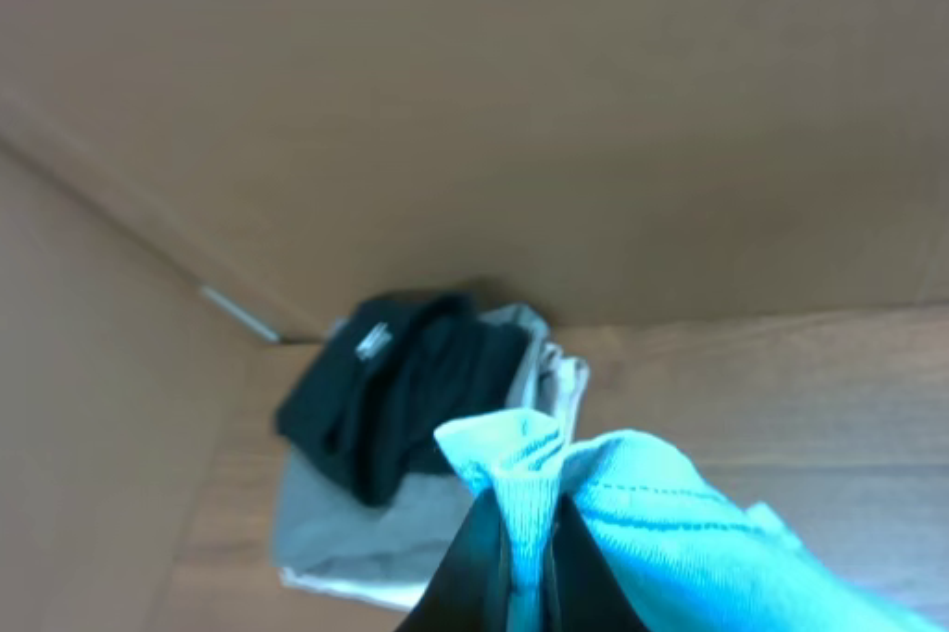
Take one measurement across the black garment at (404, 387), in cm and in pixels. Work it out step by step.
True span ~ 18.7 cm
Endpoints: (330, 479), (473, 304)
Span in pixels = sqrt((473 - 330)**2 + (479 - 304)**2) = 226 px
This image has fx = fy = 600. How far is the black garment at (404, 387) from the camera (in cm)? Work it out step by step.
Distance from the camera = focal length * true span / span in pixels = 600 * 18.7 / 226 = 49.6 cm
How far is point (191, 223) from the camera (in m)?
0.58
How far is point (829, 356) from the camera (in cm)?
58.6
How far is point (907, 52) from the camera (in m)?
0.36
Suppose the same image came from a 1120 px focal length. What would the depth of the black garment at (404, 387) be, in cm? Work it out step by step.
Distance from the camera = focal length * true span / span in pixels = 1120 * 18.7 / 226 = 92.7 cm
